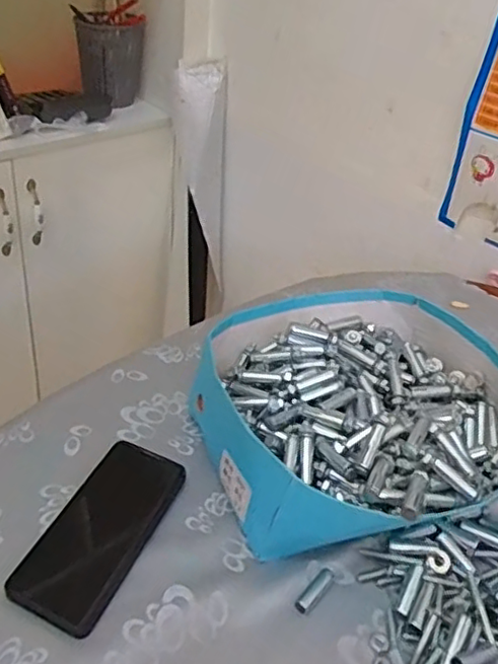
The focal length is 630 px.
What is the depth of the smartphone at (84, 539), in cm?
52.9
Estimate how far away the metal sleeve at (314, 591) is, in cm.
49.0
